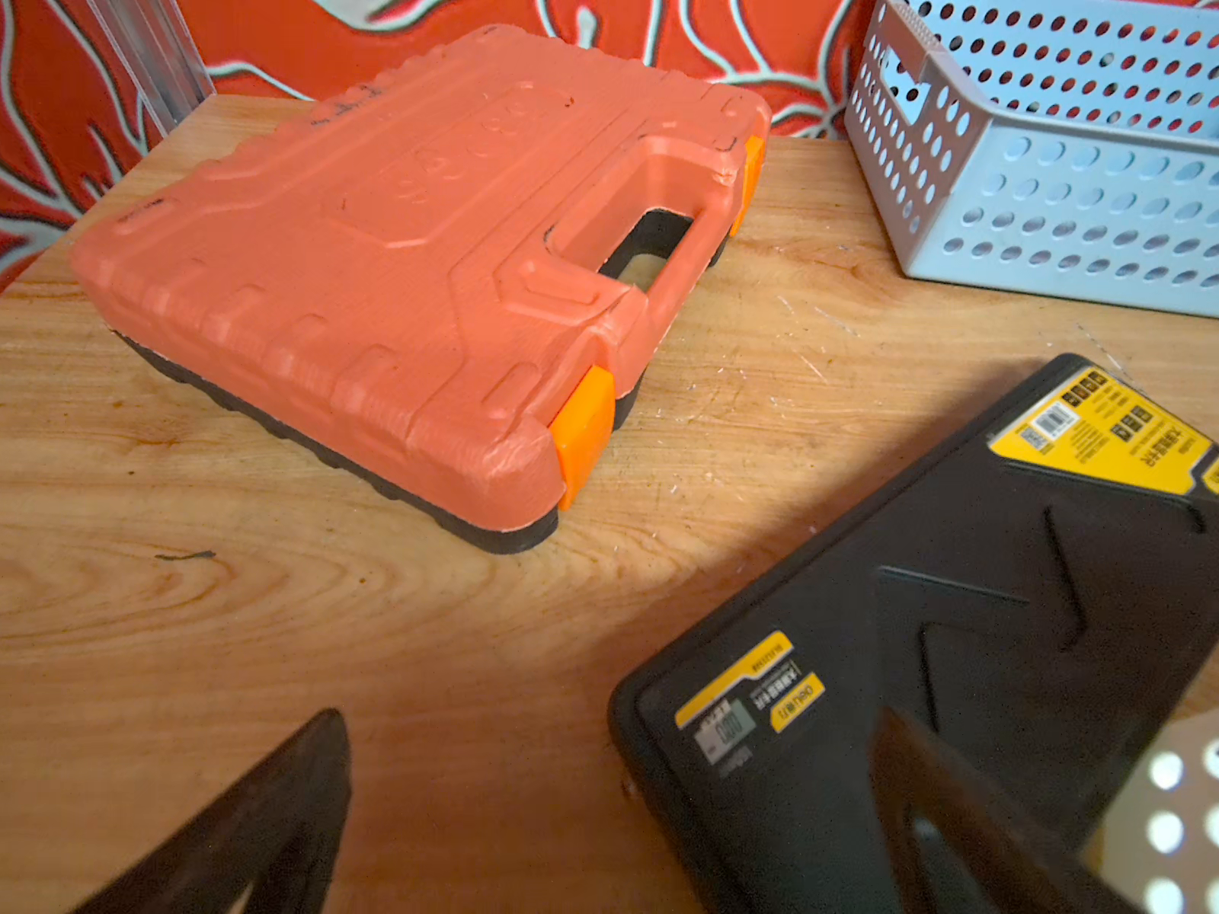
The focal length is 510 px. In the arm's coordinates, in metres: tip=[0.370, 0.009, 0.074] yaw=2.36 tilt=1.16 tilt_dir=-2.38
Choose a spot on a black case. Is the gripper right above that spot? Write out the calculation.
Black case: at (1021, 601)
Where the gripper would land: (595, 781)
Error right in the image ≈ 0.126 m
Error up in the image ≈ 0.041 m
Image right, in the arm's axes = (cos(yaw), sin(yaw)) = (cos(2.36), sin(2.36)) = (-0.710, 0.704)
Image up, in the arm's axes = (-sin(yaw), cos(yaw)) = (-0.704, -0.710)
Move = error right × image right + error up × image up = 0.126 × (-0.710, 0.704) + 0.041 × (-0.704, -0.710) = (-0.118, 0.060) m
New position = tip + move = (0.370, 0.009) + (-0.118, 0.060) = (0.252, 0.069) m
Distance to move = √((-0.118)² + 0.060²) = 0.132 m
Lined up (within 0.02 m)? 0.132 ≥ 0.02, so no
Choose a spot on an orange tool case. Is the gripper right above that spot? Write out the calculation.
Orange tool case: at (371, 277)
Where the gripper would land: (595, 781)
Error right in the image ≈ -0.075 m
Error up in the image ≈ 0.123 m
Image right, in the arm's axes = (cos(yaw), sin(yaw)) = (cos(2.36), sin(2.36)) = (-0.710, 0.704)
Image up, in the arm's axes = (-sin(yaw), cos(yaw)) = (-0.704, -0.710)
Move = error right × image right + error up × image up = -0.075 × (-0.710, 0.704) + 0.123 × (-0.704, -0.710) = (-0.033, -0.140) m
New position = tip + move = (0.370, 0.009) + (-0.033, -0.140) = (0.337, -0.131) m
Distance to move = √((-0.033)² + (-0.140)²) = 0.144 m
Lined up (within 0.02 m)? 0.144 ≥ 0.02, so no
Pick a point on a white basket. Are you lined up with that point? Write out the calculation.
White basket: at (1092, 157)
Where the gripper would land: (595, 781)
Error right in the image ≈ 0.214 m
Error up in the image ≈ 0.209 m
Image right, in the arm's axes = (cos(yaw), sin(yaw)) = (cos(2.36), sin(2.36)) = (-0.710, 0.704)
Image up, in the arm's axes = (-sin(yaw), cos(yaw)) = (-0.704, -0.710)
Move = error right × image right + error up × image up = 0.214 × (-0.710, 0.704) + 0.209 × (-0.704, -0.710) = (-0.299, 0.002) m
New position = tip + move = (0.370, 0.009) + (-0.299, 0.002) = (0.071, 0.011) m
Distance to move = √((-0.299)² + 0.002²) = 0.299 m
Lined up (within 0.02 m)? 0.299 ≥ 0.02, so no
